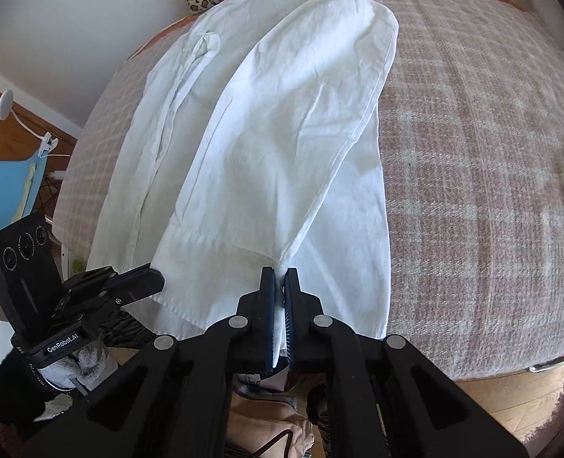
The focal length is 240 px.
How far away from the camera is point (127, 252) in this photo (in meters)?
0.22

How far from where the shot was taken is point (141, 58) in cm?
43.6

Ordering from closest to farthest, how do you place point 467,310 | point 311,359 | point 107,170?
point 311,359, point 467,310, point 107,170

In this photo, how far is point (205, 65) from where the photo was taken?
0.24 metres

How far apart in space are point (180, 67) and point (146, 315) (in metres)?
0.32

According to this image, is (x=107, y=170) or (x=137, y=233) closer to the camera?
(x=137, y=233)

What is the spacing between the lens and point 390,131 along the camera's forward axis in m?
0.16

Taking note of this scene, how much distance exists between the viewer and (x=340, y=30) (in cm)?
16.5

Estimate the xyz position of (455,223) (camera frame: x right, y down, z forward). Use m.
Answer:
(0.116, -0.002, 0.129)

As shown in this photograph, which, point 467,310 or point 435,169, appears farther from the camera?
point 435,169

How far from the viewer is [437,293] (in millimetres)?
125

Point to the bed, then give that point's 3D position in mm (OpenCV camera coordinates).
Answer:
(466, 164), at (137, -45, 132)

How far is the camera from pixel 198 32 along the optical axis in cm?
28.2

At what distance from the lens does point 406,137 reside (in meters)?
0.15

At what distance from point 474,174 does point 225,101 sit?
205 millimetres

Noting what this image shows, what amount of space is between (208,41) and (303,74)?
0.19 metres

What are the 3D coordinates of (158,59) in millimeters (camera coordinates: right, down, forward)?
(-266, -363, 368)

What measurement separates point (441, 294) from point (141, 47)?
901 millimetres
